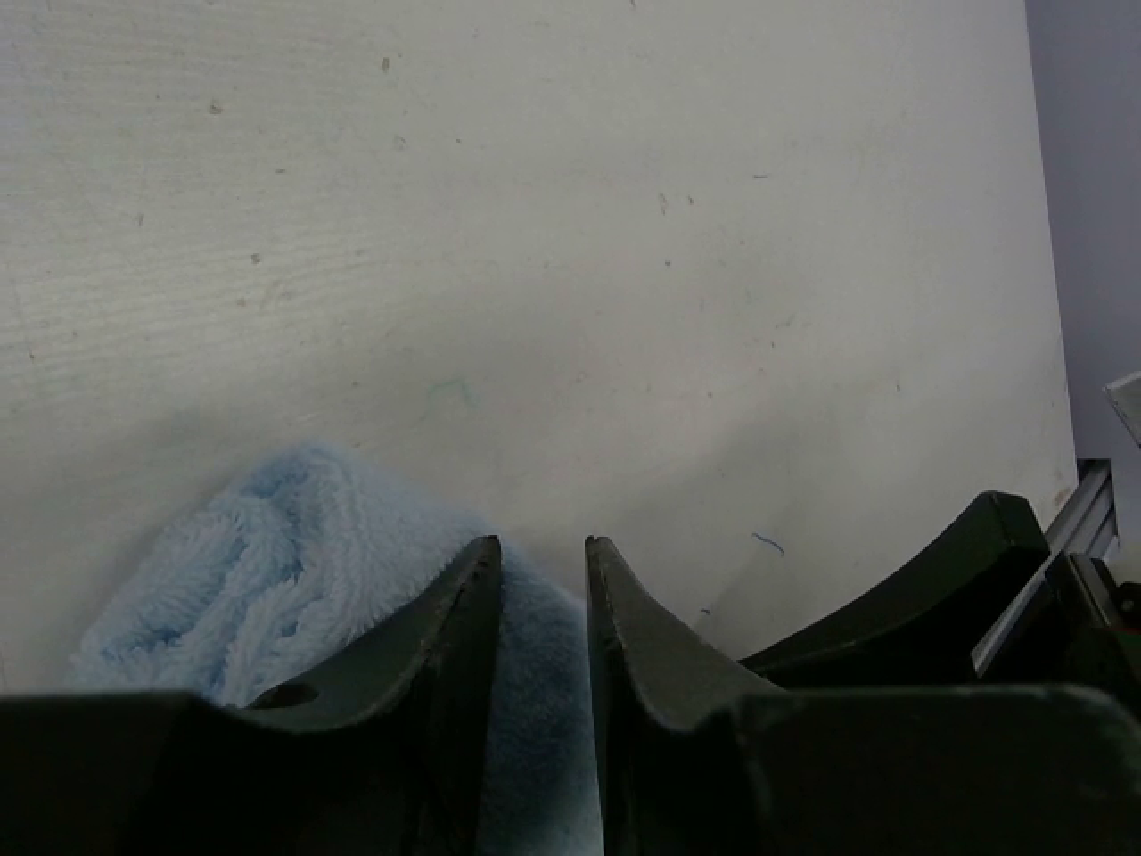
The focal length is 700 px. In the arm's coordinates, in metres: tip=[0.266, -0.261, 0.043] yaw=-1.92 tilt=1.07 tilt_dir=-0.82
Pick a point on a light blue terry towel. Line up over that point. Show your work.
Light blue terry towel: pixel (314, 544)
Where the gripper would land: (468, 537)
Offset right in the picture ~ -0.041 m
Offset up in the picture ~ 0.002 m
Picture right, in the arm's axes = (cos(yaw), sin(yaw)) = (cos(-1.92), sin(-1.92)) = (-0.342, -0.940)
Picture up, in the arm's axes = (-sin(yaw), cos(yaw)) = (0.940, -0.342)
Move = offset right * picture right + offset up * picture up = -0.041 * (-0.342, -0.940) + 0.002 * (0.940, -0.342) = (0.016, 0.038) m
Target = tip + move = (0.266, -0.261) + (0.016, 0.038) = (0.282, -0.223) m
Distance to move = sqrt(0.016**2 + 0.038**2) = 0.041 m
Already lined up (within 0.02 m)? 0.041 >= 0.02, so no
